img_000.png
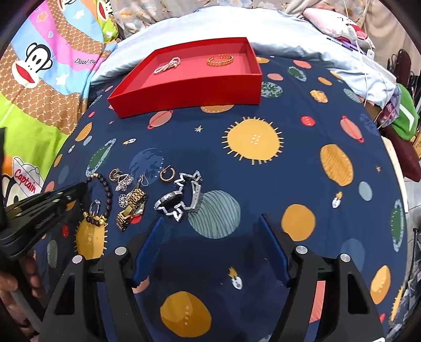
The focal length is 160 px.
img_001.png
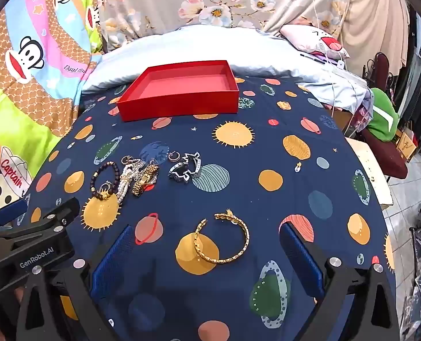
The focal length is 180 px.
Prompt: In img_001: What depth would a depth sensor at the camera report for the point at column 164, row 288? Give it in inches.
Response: About 5.8 inches from the camera.

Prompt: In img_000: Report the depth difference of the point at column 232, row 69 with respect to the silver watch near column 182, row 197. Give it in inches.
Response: by 4.6 inches

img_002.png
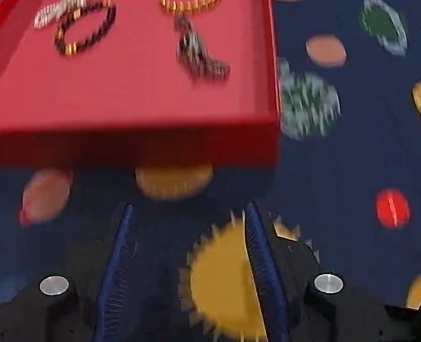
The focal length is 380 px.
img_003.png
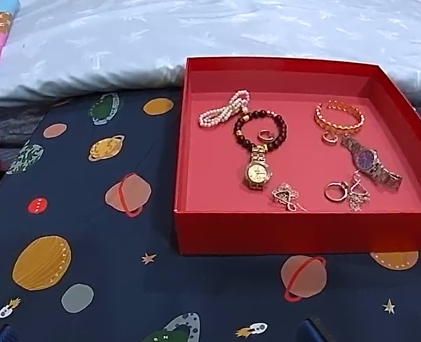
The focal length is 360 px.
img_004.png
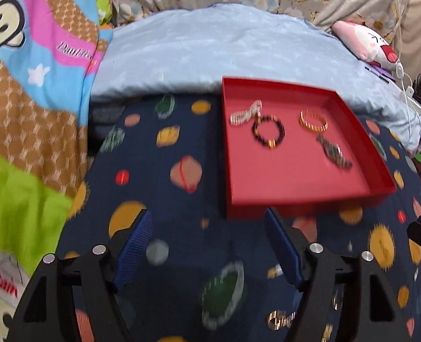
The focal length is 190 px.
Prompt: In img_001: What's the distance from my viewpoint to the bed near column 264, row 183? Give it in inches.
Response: I'd estimate 9.0 inches.

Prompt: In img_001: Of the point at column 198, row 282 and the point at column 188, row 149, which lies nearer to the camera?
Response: Pretty sure it's the point at column 198, row 282.

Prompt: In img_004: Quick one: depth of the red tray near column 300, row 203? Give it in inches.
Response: That's 6.7 inches.

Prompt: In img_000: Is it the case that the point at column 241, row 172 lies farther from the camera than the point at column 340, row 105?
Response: Nope.

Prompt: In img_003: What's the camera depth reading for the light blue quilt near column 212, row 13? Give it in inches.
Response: Depth: 21.9 inches.

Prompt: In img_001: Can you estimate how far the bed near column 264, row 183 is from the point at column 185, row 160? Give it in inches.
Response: It's about 4.4 inches.

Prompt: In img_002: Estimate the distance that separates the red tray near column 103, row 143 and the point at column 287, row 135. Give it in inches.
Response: Around 4.3 inches.

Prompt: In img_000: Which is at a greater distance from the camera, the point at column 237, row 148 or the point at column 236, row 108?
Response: The farther one is the point at column 236, row 108.

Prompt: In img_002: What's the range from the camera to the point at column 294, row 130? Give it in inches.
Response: 9.1 inches or so.

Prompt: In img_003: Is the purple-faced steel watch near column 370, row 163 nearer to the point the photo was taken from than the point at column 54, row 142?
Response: Yep.

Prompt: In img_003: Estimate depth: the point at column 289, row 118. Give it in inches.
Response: It's 15.4 inches away.

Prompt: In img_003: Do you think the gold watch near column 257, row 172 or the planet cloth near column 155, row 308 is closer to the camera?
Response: That would be the planet cloth.

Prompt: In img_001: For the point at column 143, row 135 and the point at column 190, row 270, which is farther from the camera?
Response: The point at column 143, row 135 lies farther out.

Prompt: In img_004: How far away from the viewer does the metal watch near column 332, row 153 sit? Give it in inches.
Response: Around 10.2 inches.

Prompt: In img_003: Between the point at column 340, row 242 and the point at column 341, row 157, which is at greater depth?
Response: That would be the point at column 341, row 157.

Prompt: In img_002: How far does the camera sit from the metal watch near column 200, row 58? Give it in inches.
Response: It's roughly 10.3 inches from the lens.

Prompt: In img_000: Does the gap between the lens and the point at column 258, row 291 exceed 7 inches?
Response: Nope.

